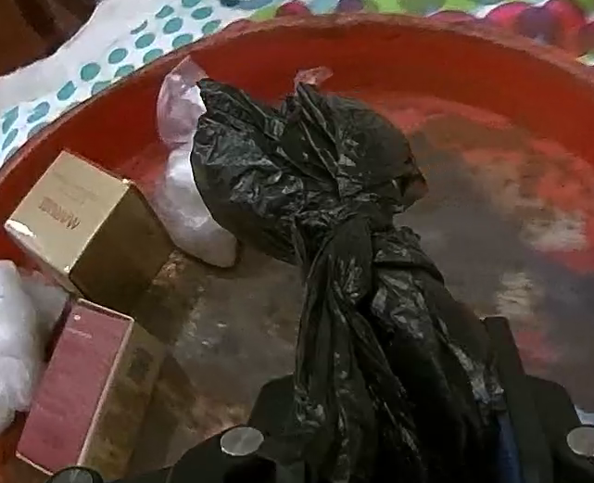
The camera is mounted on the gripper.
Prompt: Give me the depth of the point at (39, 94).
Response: The camera is separated from the point at (39, 94) by 55.3 centimetres.

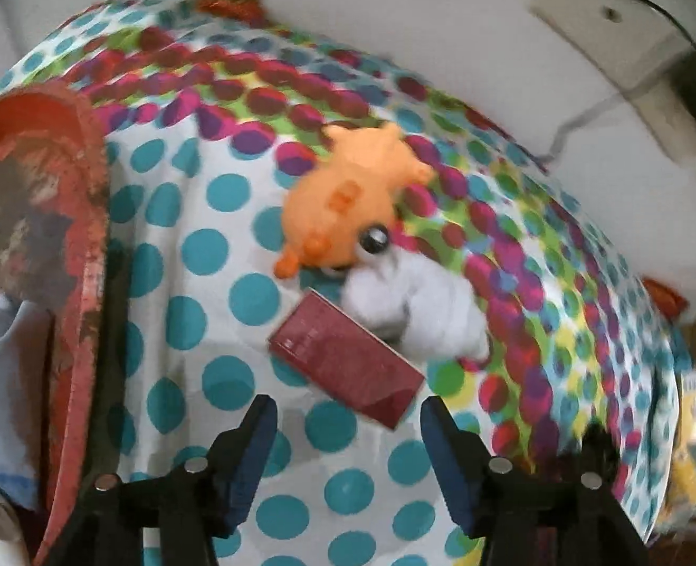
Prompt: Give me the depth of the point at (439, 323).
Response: The camera is separated from the point at (439, 323) by 12.2 centimetres.

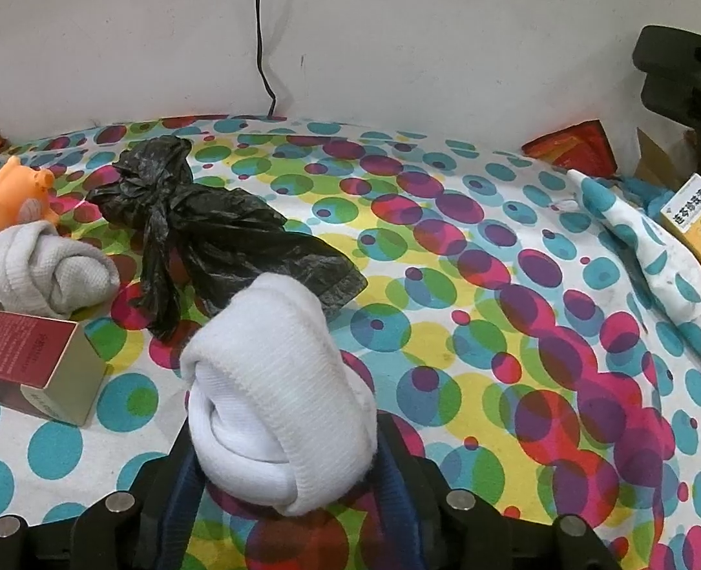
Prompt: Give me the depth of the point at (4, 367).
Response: The camera is separated from the point at (4, 367) by 9.4 centimetres.

